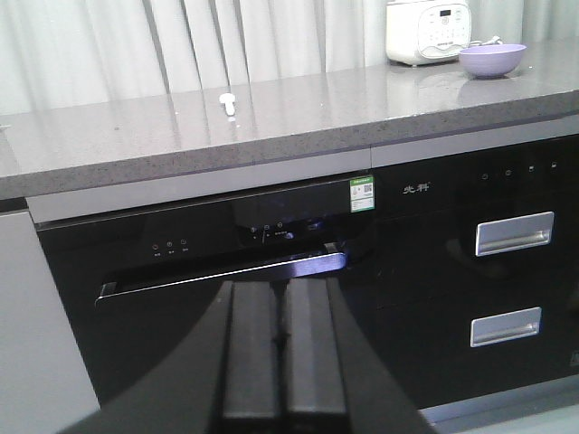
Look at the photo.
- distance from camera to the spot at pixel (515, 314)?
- Approx. 100.3 centimeters
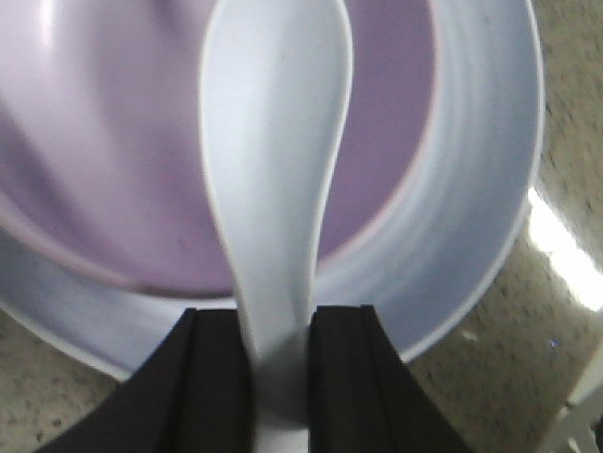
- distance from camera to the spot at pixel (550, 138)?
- Approx. 26.8 centimeters
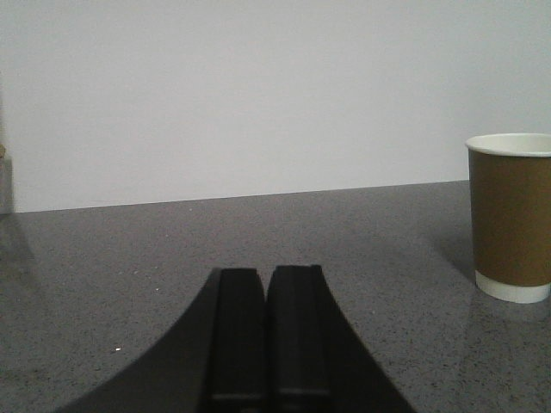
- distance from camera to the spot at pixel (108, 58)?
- Approx. 66.9 centimeters
